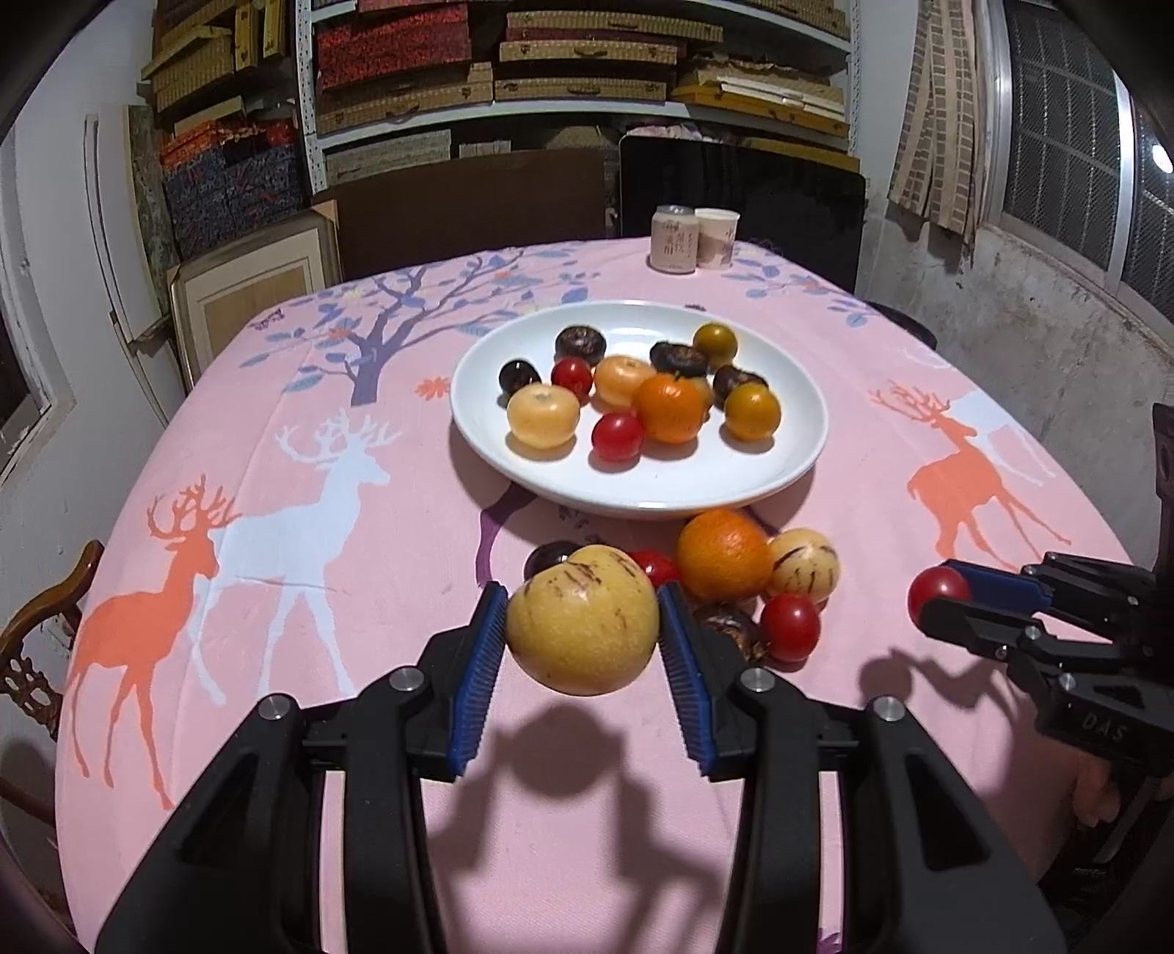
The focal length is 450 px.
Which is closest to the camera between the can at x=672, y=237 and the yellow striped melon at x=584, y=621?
yellow striped melon
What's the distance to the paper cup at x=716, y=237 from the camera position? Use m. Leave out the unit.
0.545
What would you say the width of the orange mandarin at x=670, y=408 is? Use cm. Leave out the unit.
4.5
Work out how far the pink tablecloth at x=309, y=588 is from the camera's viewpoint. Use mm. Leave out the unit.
209
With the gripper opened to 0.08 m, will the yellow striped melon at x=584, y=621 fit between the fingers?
yes
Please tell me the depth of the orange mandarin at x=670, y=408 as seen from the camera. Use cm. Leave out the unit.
25.8
